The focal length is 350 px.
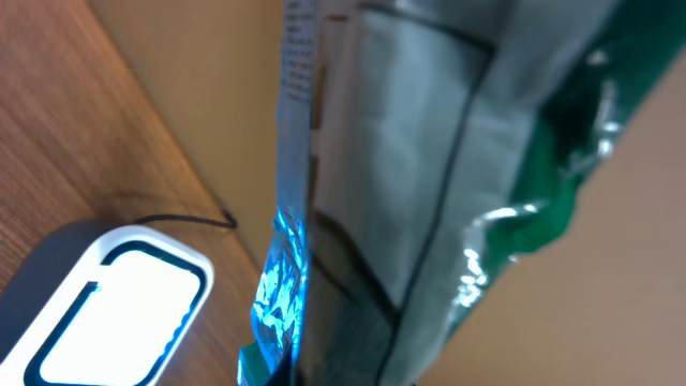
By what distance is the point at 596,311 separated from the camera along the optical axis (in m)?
0.294

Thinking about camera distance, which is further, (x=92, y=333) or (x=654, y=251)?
(x=654, y=251)

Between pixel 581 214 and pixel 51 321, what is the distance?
0.320m

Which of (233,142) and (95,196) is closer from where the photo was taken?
(95,196)

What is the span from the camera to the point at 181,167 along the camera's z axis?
1.075 ft

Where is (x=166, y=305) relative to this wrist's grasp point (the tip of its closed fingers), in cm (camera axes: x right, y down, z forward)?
(-10.7, 3.5, 12.0)

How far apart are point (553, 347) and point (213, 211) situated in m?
0.369

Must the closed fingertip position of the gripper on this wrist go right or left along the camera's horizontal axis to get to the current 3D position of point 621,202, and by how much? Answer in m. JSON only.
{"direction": "right", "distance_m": 0.186}

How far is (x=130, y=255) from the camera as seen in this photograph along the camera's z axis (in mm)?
188

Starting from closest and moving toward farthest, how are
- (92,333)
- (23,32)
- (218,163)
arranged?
(92,333), (23,32), (218,163)

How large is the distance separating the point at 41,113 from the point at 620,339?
0.489 m

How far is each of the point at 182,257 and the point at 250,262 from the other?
200mm

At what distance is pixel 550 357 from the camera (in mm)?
351

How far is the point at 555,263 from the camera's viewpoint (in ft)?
0.904

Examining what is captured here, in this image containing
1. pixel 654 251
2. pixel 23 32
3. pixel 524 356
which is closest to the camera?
pixel 23 32

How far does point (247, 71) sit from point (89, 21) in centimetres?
12.4

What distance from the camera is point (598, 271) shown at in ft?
0.879

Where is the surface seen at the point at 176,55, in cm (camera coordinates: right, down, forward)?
(-12.7, -10.6, 26.8)

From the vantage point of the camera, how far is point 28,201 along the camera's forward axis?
219 mm

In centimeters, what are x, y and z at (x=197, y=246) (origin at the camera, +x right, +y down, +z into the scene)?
(-13.9, 5.3, 34.1)

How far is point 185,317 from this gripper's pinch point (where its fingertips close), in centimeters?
17.5

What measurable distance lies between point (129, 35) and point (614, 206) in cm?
37.5

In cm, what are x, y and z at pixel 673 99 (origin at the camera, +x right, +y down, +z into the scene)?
(17.4, -4.9, 18.0)

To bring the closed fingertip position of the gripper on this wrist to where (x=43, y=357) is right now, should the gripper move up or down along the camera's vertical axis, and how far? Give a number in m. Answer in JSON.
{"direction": "down", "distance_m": 0.045}

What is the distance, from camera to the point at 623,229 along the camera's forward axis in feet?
0.784

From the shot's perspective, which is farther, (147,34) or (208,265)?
(147,34)

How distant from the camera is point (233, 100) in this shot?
0.278 metres
